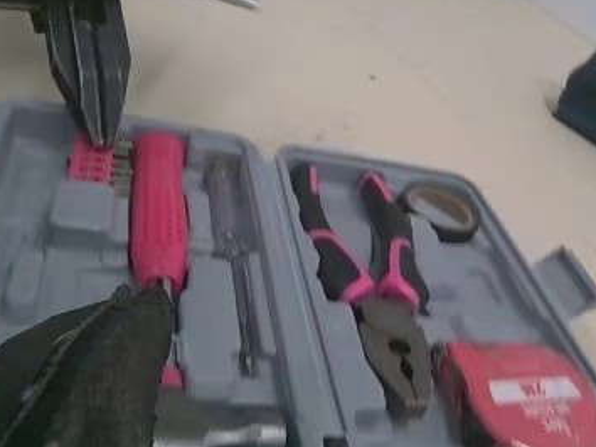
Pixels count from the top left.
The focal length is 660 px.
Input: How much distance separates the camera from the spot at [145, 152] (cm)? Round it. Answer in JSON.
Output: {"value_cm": 30}
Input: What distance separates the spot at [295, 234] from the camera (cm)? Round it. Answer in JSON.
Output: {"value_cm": 29}
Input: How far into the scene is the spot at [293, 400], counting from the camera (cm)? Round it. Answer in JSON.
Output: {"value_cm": 21}
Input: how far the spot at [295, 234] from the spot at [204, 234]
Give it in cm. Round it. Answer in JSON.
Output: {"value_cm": 4}
